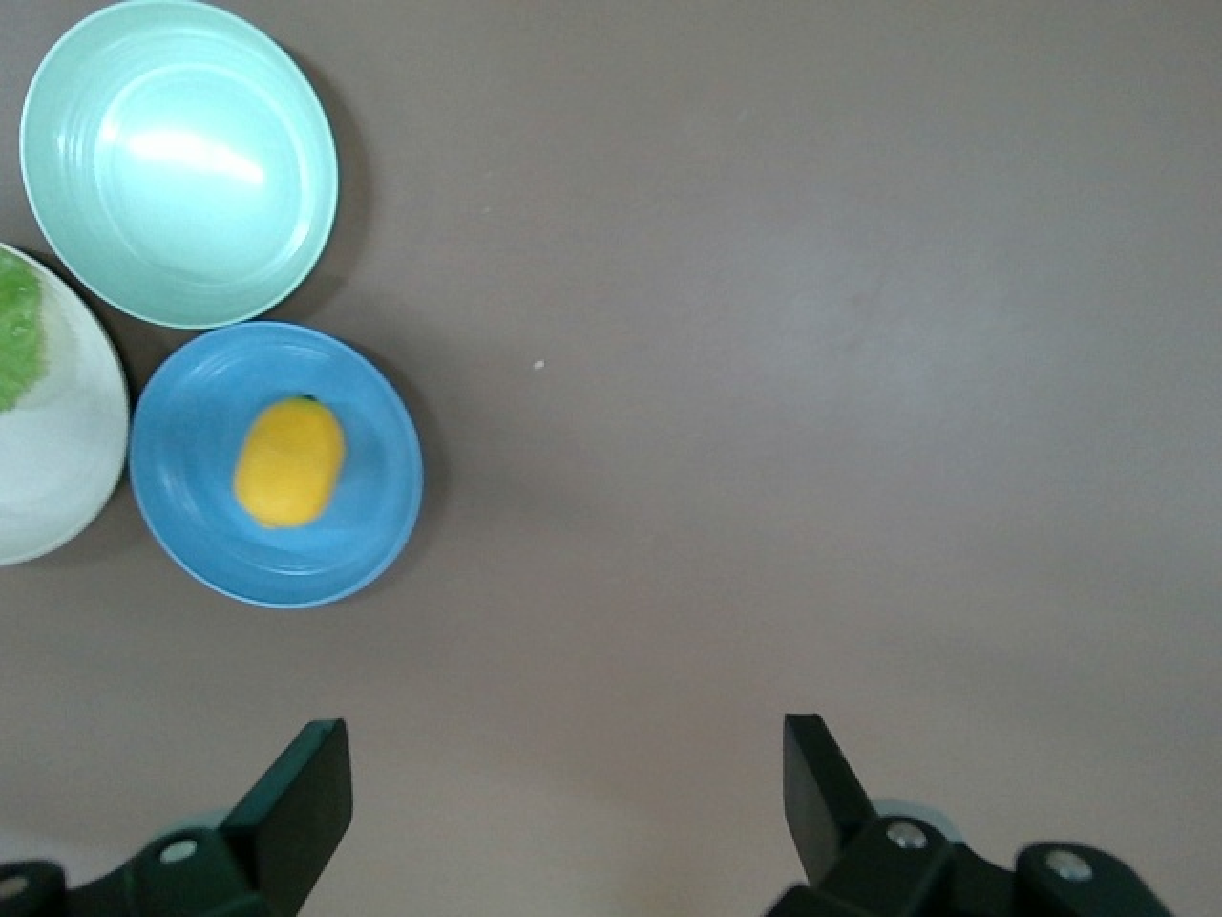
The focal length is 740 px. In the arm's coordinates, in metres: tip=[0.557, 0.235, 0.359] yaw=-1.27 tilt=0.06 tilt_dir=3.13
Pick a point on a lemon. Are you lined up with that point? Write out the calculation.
Lemon: pixel (291, 459)
Where the gripper would land: (604, 458)
Offset right in the image ≈ -0.195 m
Offset up in the image ≈ 0.013 m
Image right, in the arm's axes = (cos(yaw), sin(yaw)) = (cos(-1.27), sin(-1.27)) = (0.296, -0.955)
Image up, in the arm's axes = (-sin(yaw), cos(yaw)) = (0.955, 0.296)
Move = offset right × image right + offset up × image up = -0.195 × (0.296, -0.955) + 0.013 × (0.955, 0.296) = (-0.045, 0.190) m
Target = tip + move = (0.557, 0.235) + (-0.045, 0.190) = (0.512, 0.425) m
Length of the move = √((-0.045)² + 0.190²) = 0.195 m
Lined up (within 0.02 m)? 0.195 ≥ 0.02, so no
